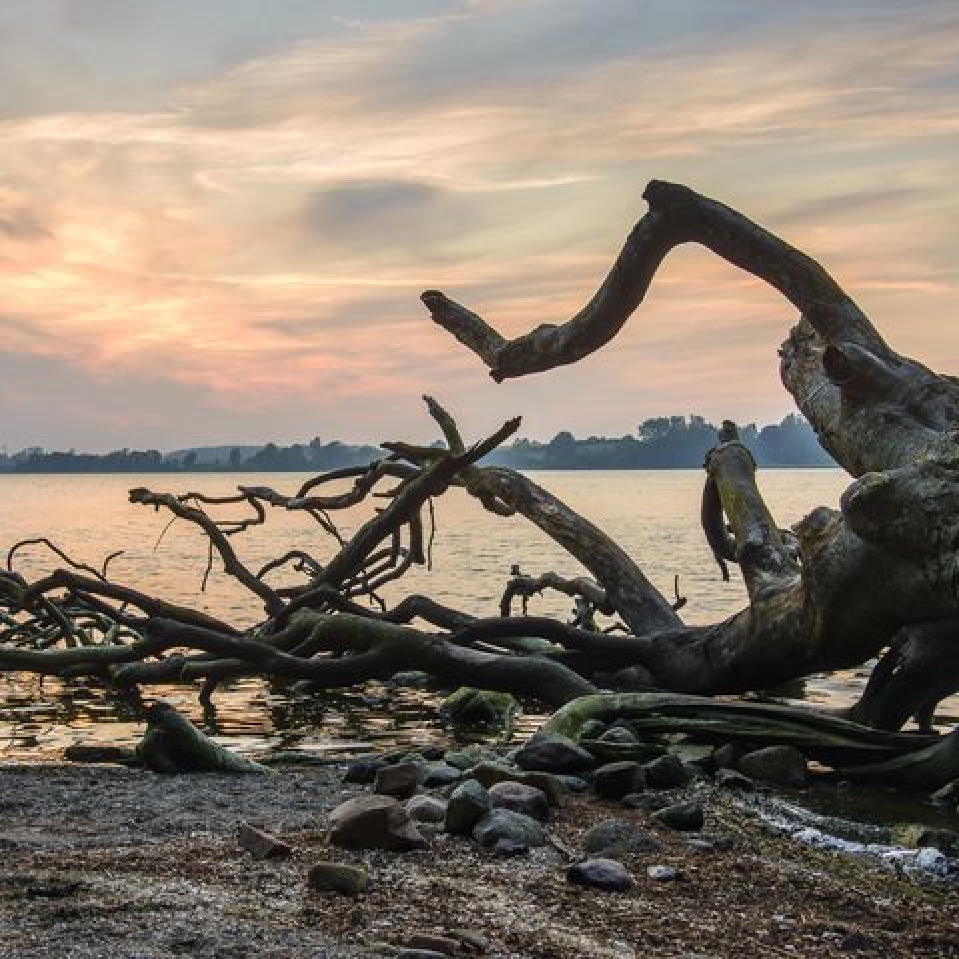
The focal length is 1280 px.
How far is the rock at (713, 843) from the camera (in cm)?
644.9
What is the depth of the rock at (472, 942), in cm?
460.5
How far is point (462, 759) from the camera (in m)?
8.80
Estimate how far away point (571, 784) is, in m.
7.88
